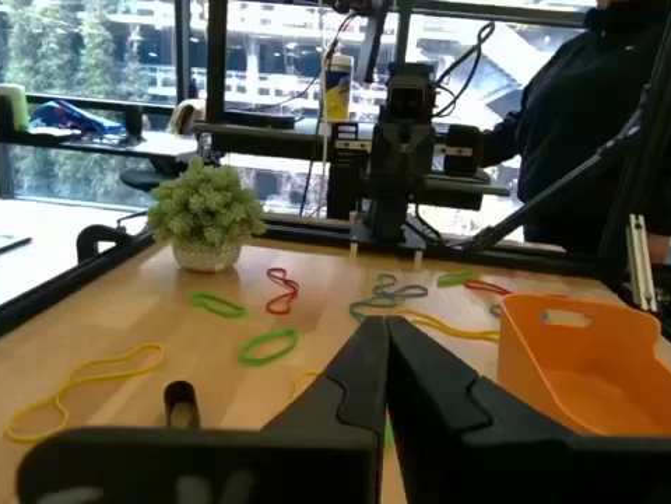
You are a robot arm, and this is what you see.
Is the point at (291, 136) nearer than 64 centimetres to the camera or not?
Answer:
no
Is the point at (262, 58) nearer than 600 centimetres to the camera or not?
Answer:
yes
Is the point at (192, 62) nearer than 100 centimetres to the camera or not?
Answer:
no
